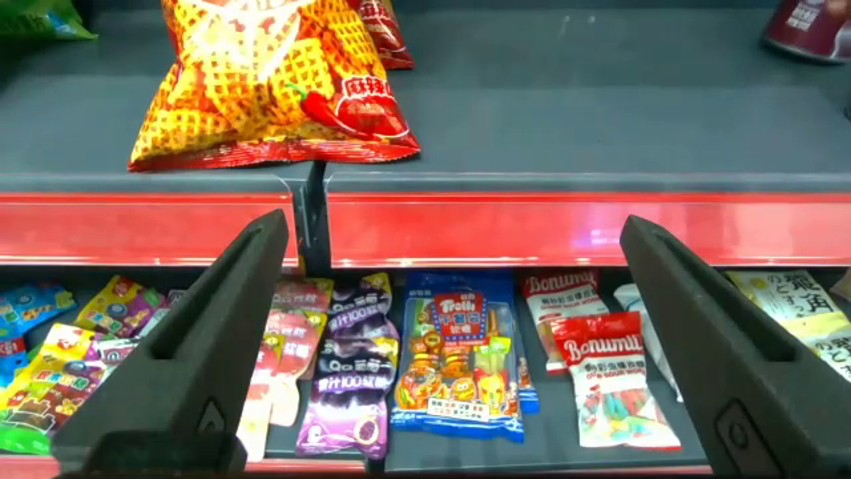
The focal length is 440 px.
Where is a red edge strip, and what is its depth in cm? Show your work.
Position in the image: (406, 230)
Edge pixels: (589, 193), (589, 265)
Apparent span = 265 - 193 = 72 px
True span: about 3.4 cm
Depth = focal length * true span / apparent span = 440 * 3.4 / 72 = 20.8 cm
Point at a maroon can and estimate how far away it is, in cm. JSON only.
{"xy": [807, 32], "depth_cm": 28.8}
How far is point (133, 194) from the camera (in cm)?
19.5
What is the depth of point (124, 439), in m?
0.06
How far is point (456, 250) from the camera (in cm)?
19.9
